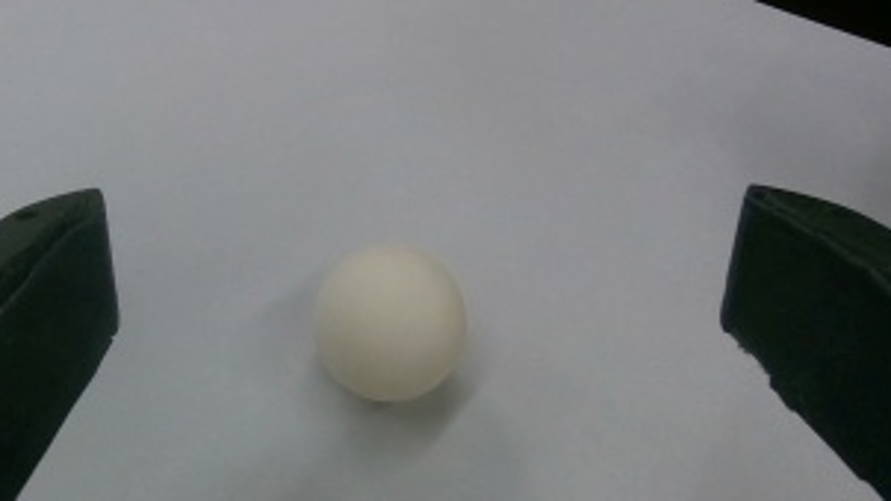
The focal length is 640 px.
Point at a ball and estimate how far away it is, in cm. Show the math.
Pixel: (387, 322)
Endpoints: (390, 246), (390, 402)
Apparent size = 402 − 246 = 156 px
Physical size ≈ 3.8 cm
Distance = focal length × physical size ÷ apparent size = 640 × 3.8 ÷ 156 = 15.6 cm
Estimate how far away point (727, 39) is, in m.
0.385
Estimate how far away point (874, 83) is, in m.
0.361
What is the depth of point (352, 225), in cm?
22.6
